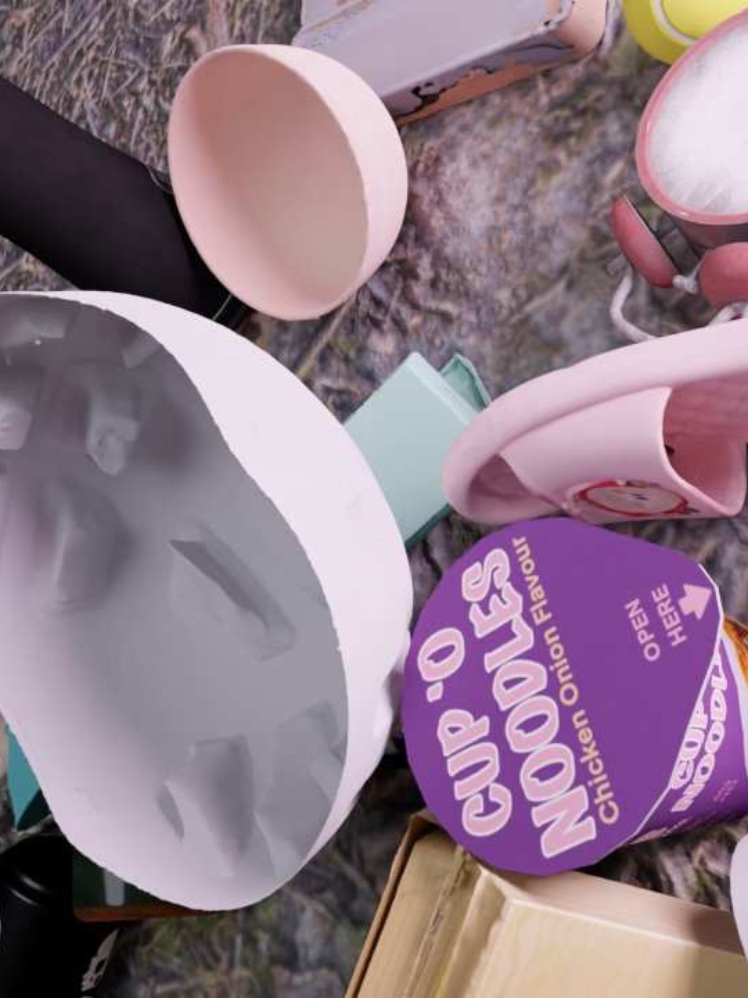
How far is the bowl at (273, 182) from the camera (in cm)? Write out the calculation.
Endpoints: (287, 45), (287, 321)
Actual span ≈ 15.3 cm
Span in the image = 321 - 45 = 276 px
Focal length ≈ 1270 px
Distance = focal length × actual span / span in the image = 1270 × 15.3 / 276 = 70.4 cm
